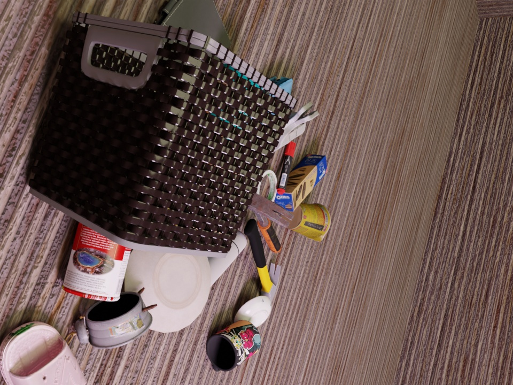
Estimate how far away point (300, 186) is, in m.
1.250
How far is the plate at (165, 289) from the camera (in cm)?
88.1
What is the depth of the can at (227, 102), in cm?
91.4
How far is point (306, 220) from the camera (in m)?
1.239
